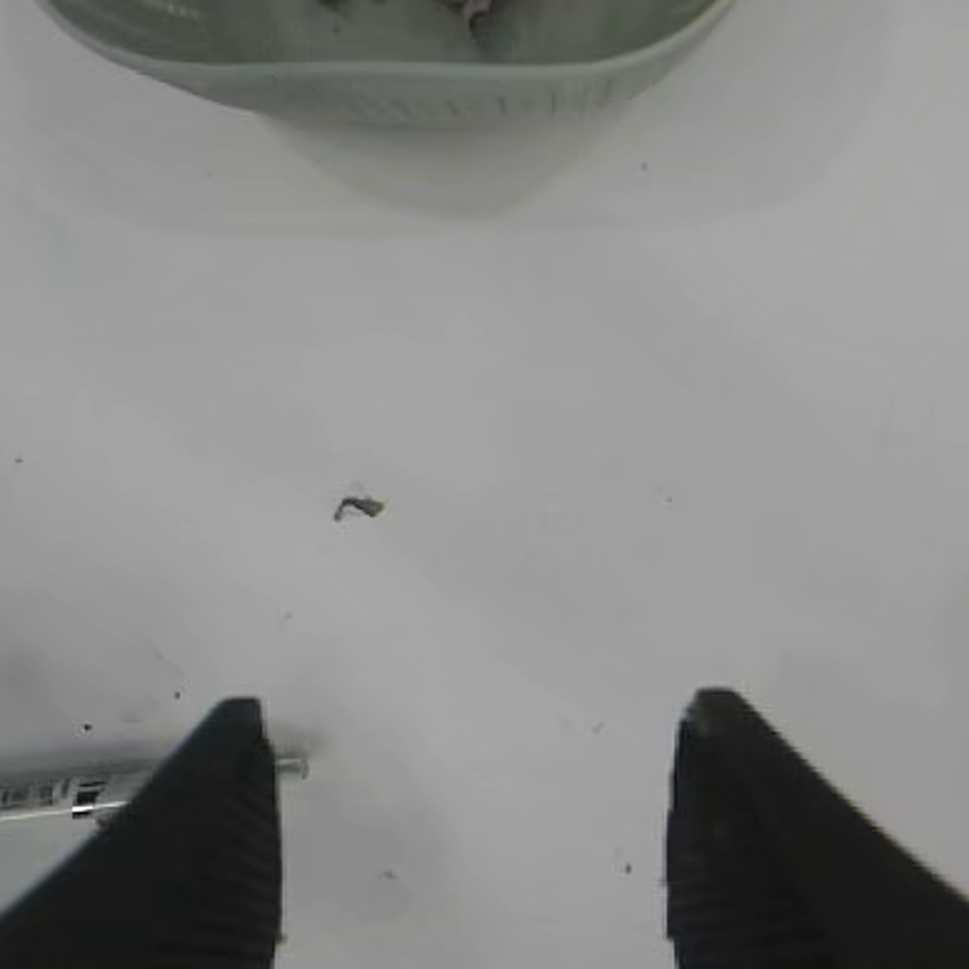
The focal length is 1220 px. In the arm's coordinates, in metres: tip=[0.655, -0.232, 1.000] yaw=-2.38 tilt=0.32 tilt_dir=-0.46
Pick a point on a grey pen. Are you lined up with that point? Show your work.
Grey pen: pixel (91, 792)
Going straight down, the gripper lands at: (538, 466)
Error right in the image ≈ -0.120 m
Error up in the image ≈ -0.087 m
Image right, in the arm's axes = (cos(yaw), sin(yaw)) = (cos(-2.38), sin(-2.38)) = (-0.724, -0.690)
Image up, in the arm's axes = (-sin(yaw), cos(yaw)) = (0.690, -0.724)
Move = error right × image right + error up × image up = -0.120 × (-0.724, -0.690) + (-0.087) × (0.690, -0.724) = (0.027, 0.146) m
New position = tip + move = (0.655, -0.232) + (0.027, 0.146) = (0.682, -0.086) m
Distance to move = √(0.027² + 0.146²) = 0.148 m
Lined up (within 0.02 m)? 0.148 ≥ 0.02, so no
